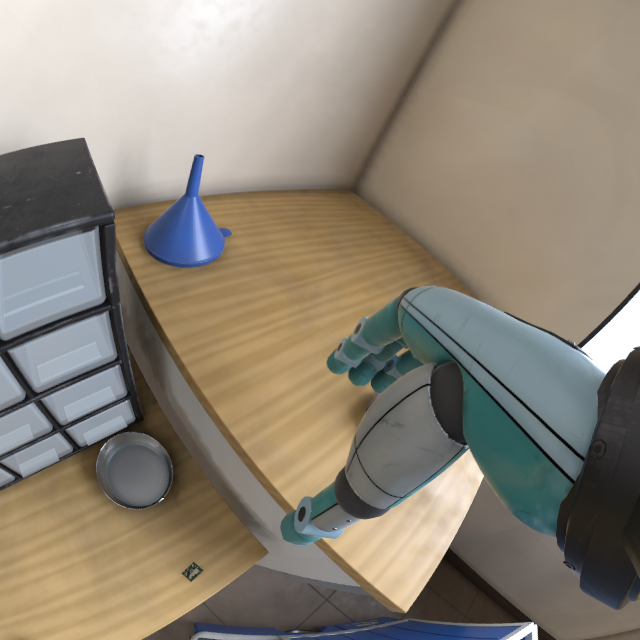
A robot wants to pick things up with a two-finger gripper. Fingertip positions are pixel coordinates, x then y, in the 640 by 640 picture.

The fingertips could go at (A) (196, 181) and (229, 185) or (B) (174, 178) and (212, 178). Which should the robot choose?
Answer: B

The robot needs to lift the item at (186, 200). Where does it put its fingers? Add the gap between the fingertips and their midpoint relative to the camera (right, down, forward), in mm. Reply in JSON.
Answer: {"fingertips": [[179, 178], [201, 185]], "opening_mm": 31, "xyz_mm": [-151, -161, 304]}

